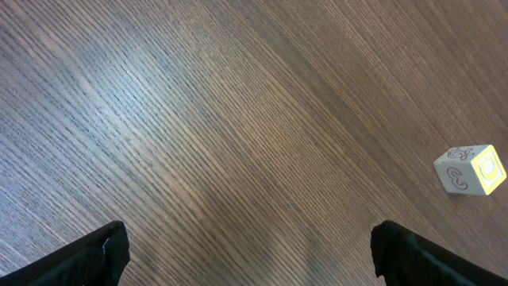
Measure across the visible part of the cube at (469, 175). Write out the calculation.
True size ≈ 3.9 cm
Edges: (468, 146), (471, 194)
Size in the image = √((471 − 468)² + (194 − 146)²) = 48 px
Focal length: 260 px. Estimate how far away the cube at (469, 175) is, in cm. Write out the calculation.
Distance = focal length × true size / size in the image = 260 × 3.9 / 48 = 21.1 cm
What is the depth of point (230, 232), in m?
0.163
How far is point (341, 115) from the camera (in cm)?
20.1
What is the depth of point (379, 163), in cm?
20.6
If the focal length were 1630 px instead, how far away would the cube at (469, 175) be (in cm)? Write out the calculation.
Distance = focal length × true size / size in the image = 1630 × 3.9 / 48 = 132.4 cm
